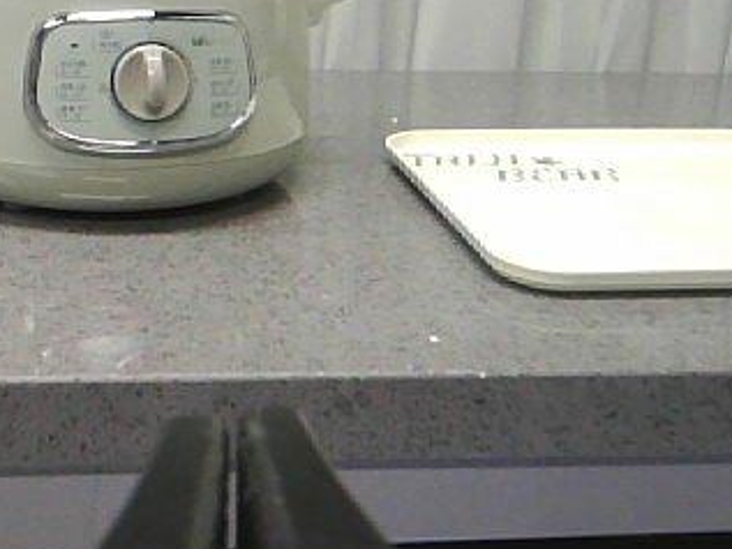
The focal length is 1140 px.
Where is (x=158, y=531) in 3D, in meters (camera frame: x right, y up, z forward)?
(-0.017, -0.021, 0.091)

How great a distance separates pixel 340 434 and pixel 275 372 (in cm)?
3.8

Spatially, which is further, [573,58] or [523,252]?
[573,58]

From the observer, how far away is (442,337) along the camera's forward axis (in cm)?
50.1

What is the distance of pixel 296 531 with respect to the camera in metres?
0.092

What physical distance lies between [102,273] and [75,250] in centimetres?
3.3

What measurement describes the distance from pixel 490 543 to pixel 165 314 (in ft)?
0.567

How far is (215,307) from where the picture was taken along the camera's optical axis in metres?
0.512

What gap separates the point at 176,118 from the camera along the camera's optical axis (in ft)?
1.864

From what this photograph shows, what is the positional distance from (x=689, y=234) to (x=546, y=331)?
168 millimetres

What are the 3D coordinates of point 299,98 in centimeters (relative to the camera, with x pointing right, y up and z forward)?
(-3.8, 10.2, 65.5)

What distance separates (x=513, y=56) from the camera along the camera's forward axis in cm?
109.1

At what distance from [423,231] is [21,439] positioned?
267mm

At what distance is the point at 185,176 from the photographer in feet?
1.939

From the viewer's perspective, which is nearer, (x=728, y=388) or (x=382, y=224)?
(x=728, y=388)

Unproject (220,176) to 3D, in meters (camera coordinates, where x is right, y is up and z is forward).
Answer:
(-0.078, 0.053, 0.608)

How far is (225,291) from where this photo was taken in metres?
0.531

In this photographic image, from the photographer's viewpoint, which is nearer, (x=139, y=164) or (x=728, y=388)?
(x=728, y=388)

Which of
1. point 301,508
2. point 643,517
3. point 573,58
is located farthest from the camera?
point 573,58

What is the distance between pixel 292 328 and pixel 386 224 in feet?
0.505

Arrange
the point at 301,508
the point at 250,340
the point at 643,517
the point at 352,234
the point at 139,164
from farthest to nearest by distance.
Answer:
1. the point at 352,234
2. the point at 139,164
3. the point at 643,517
4. the point at 250,340
5. the point at 301,508

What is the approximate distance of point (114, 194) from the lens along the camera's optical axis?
582 mm

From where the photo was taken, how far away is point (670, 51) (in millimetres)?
1139
